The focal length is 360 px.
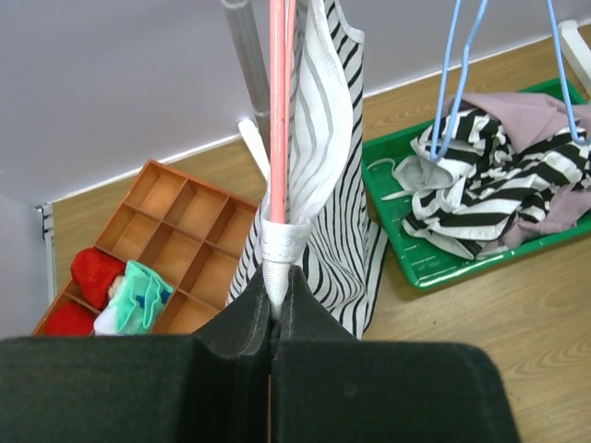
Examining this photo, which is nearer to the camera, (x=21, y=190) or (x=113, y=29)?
(x=113, y=29)

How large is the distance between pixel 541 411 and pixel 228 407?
58.2 cm

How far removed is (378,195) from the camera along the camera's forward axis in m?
0.548

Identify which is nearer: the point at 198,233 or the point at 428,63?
the point at 198,233

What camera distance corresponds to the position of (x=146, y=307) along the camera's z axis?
0.513 meters

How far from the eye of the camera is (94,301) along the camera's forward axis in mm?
548

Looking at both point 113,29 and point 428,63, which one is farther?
point 428,63

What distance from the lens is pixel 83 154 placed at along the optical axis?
2.030 ft

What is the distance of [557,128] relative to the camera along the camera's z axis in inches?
19.93

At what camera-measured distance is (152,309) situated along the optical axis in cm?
51.7

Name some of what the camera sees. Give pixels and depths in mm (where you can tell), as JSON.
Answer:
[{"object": "strap", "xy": [280, 242], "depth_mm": 108}, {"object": "orange organizer", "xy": [175, 240], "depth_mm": 617}, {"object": "hanger wire", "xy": [278, 92]}]

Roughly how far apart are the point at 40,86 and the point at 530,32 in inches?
32.87

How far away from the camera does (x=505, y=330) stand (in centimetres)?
51.6

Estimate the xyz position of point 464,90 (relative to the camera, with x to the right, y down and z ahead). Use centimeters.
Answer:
(31.2, -25.2, 66.9)

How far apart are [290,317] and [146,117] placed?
0.595 meters

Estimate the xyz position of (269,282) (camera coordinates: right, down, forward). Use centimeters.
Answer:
(-0.9, 1.8, 11.5)

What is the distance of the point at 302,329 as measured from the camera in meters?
0.081

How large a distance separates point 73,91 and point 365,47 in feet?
1.484
